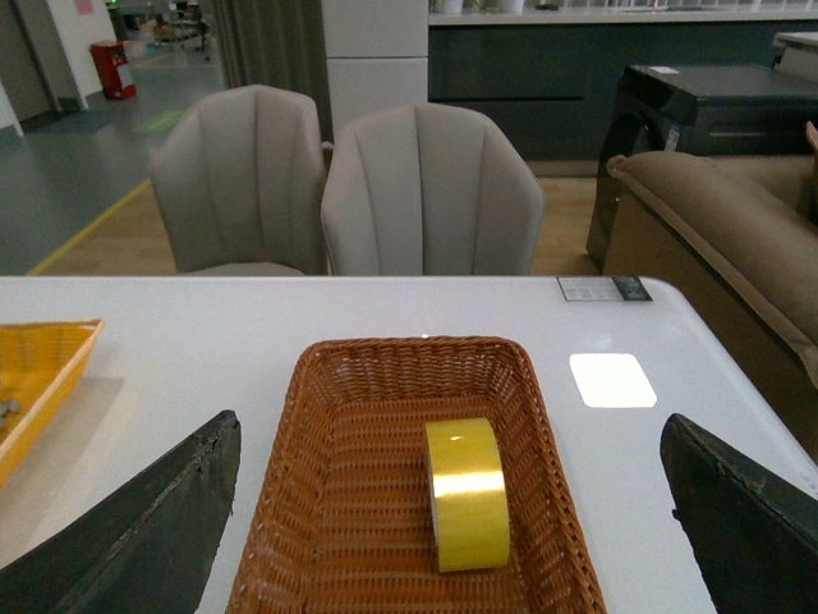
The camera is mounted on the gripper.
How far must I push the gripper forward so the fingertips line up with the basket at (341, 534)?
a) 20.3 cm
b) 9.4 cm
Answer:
a
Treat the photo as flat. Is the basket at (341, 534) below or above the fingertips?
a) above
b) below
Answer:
b
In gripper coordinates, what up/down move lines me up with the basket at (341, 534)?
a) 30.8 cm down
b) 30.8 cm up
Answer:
a
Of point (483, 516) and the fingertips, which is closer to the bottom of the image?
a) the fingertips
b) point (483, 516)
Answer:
b
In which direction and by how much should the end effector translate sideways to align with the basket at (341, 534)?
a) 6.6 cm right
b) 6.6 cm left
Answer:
b
